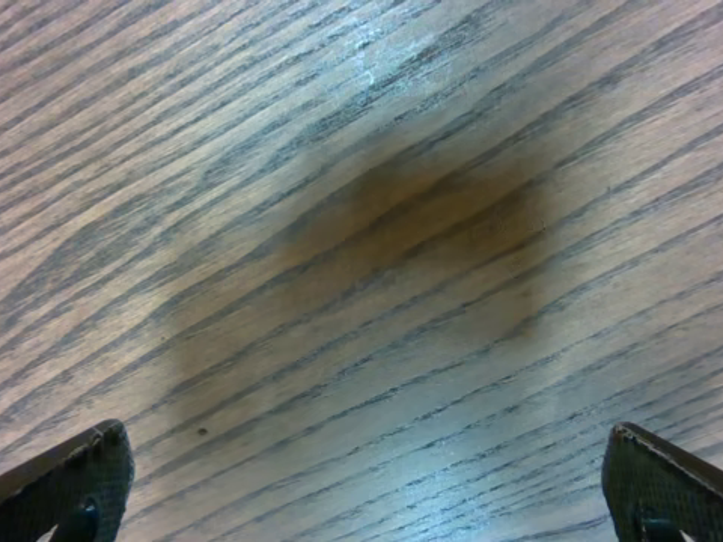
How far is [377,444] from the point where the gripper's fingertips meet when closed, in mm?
41

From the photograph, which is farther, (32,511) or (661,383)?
(661,383)

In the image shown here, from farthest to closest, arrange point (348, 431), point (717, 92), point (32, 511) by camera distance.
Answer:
point (348, 431)
point (717, 92)
point (32, 511)

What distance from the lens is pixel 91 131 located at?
0.122 meters

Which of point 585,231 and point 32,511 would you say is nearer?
point 32,511

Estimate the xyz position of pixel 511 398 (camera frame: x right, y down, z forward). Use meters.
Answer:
(0.039, 0.033, 0.128)

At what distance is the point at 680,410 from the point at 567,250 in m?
0.052

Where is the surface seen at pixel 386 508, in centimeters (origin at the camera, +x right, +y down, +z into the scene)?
(0.7, 6.7, 13.8)

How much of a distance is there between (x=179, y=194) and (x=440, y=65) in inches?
2.79

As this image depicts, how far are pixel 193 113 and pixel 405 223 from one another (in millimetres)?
58

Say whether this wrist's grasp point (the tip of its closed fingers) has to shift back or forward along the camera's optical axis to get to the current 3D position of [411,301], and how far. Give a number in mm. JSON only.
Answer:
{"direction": "forward", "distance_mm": 29}

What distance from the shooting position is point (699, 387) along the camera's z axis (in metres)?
0.123

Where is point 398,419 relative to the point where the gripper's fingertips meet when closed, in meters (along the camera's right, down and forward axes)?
(0.010, 0.006, 0.037)

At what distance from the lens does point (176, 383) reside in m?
0.135

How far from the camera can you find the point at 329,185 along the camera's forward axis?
0.120m

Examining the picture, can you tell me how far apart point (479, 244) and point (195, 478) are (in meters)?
0.104

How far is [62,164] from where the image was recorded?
0.124m

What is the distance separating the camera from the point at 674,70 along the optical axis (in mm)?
108

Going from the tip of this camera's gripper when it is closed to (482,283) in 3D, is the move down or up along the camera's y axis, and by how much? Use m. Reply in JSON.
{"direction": "up", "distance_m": 0.031}

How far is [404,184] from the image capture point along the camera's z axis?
0.388 ft

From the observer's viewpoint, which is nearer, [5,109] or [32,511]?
[32,511]

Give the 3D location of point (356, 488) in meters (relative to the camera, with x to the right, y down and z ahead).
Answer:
(-0.001, 0.061, 0.137)

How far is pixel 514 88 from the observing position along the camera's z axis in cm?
11.1

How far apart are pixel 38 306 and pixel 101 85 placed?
0.204ft

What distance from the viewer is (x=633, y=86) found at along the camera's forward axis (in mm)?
109

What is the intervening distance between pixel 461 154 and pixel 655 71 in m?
0.046

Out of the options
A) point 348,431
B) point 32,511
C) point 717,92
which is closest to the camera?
point 32,511
